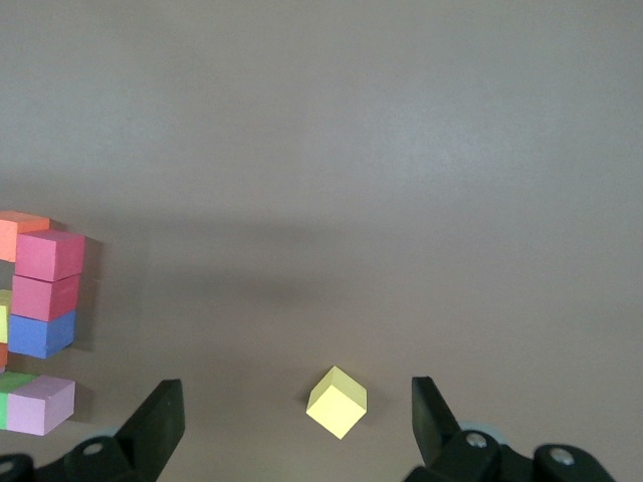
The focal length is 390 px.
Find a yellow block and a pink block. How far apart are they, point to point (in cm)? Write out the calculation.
Yellow block: at (338, 399), depth ≈ 54.4 cm
Pink block: at (38, 300), depth ≈ 55.4 cm
Gap in the image plane ≈ 45.1 cm
Depth gap = 55.4 − 54.4 = 1.0 cm
Straight-line distance = √(gap in the image plane² + depth gap²) = √(45.1² + 1.0²) = 45.1 cm
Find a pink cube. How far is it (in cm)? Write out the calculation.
Location: (41, 404)
Opposite edges: (39, 434), (42, 376)
Span in the image = √((42 − 39)² + (434 − 376)²) = 58 px
Physical span ≈ 8.9 cm
Distance from the camera = focal length × physical span ÷ span in the image = 390 × 8.9 ÷ 58 = 59.8 cm
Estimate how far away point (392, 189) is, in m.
0.545
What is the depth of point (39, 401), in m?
0.582
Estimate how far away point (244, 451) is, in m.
0.637
